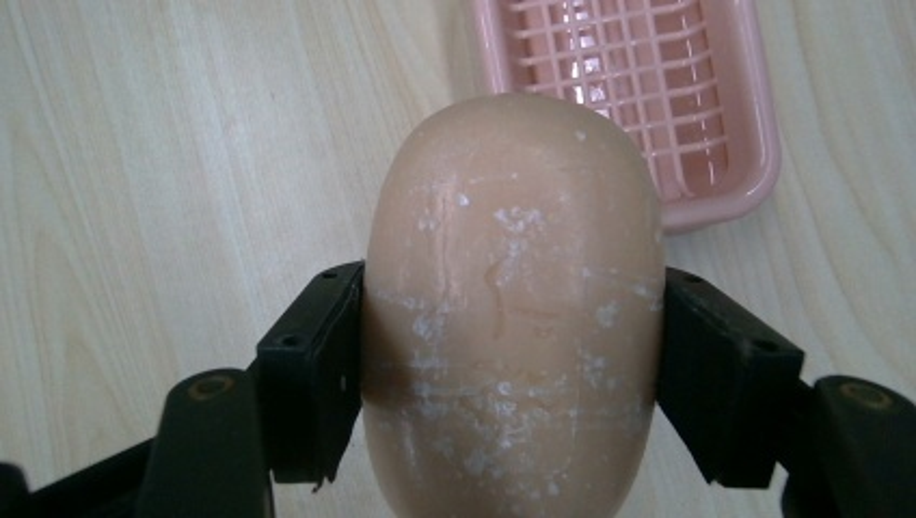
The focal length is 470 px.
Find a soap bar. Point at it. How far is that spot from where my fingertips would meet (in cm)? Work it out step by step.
Where the fingertips would meet: at (494, 294), depth ≈ 11.2 cm
Soap bar: at (517, 255), depth ≈ 6.9 cm
Ahead = object depth − fingertip depth = 6.9 − 11.2 = -4.3 cm
Right of the fingertips ≈ 0.0 cm
Down from the fingertips ≈ -0.9 cm
Distance = √(ahead² + right² + down²) = √((-4.3)² + 0.0² + (-0.9)²) = 4.4 cm
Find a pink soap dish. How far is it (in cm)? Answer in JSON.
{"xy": [653, 59], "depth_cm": 15.6}
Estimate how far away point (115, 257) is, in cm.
18.0
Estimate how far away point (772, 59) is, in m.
0.17
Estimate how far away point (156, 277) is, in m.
0.18
